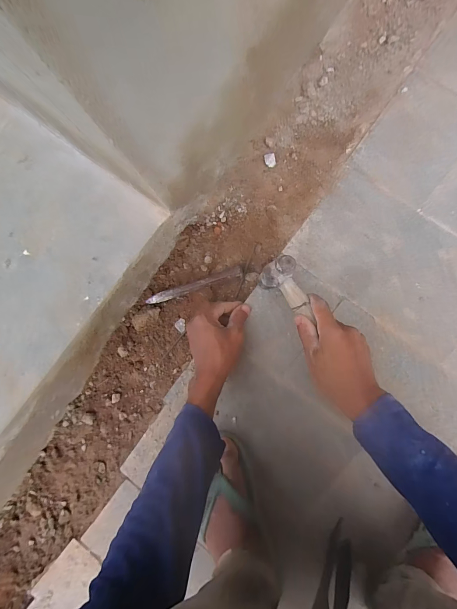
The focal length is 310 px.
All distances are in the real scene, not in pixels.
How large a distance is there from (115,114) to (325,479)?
1.730ft

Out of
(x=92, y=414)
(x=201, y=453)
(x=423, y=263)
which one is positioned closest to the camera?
(x=201, y=453)

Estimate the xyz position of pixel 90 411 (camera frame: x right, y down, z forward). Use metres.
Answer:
(-0.248, 0.192, 0.553)

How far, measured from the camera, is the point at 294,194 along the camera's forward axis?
46.4cm

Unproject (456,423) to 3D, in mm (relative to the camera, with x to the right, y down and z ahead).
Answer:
(313, 164, 421)

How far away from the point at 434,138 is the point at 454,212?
10.5cm

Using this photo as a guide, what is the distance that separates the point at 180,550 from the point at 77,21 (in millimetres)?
438

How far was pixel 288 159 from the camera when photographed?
469 mm

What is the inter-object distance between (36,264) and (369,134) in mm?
514

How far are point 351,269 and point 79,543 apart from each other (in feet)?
2.106

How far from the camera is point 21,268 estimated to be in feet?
1.492

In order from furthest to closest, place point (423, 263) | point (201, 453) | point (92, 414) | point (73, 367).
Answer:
point (92, 414), point (73, 367), point (423, 263), point (201, 453)

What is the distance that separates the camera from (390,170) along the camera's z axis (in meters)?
0.428

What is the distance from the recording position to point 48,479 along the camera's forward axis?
58.0cm

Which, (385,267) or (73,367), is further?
(73,367)

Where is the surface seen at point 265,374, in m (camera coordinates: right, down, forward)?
(0.057, 0.107, 0.471)

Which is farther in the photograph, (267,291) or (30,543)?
(30,543)

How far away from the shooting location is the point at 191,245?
49.3 centimetres

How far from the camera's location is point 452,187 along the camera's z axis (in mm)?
415

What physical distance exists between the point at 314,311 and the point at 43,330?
0.382 meters

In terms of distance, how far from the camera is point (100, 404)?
1.810 ft

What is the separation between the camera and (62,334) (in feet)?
1.449

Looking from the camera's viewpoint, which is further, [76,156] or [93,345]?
[93,345]
